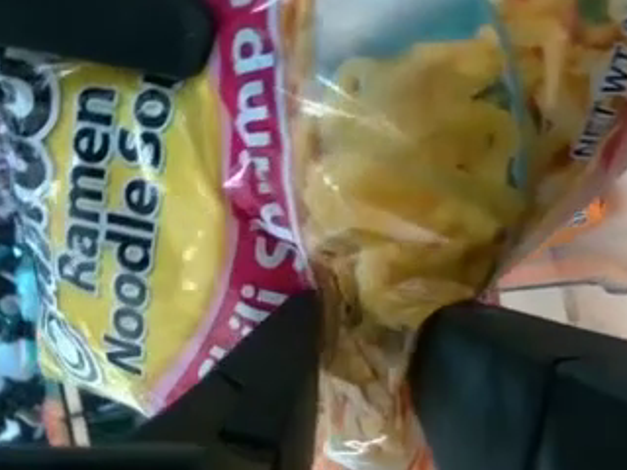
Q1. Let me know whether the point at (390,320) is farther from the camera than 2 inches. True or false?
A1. True.

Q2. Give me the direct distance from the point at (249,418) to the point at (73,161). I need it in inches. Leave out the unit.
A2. 2.8

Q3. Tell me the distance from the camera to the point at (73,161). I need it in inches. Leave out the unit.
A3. 4.6

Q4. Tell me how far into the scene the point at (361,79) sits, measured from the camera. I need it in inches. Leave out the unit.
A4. 3.6

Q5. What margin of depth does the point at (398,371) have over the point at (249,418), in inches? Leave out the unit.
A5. 1.3

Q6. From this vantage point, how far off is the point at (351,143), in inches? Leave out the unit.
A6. 3.6

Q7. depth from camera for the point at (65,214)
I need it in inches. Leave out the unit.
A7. 4.7

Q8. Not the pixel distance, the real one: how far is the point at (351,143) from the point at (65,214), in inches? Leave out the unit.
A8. 2.3

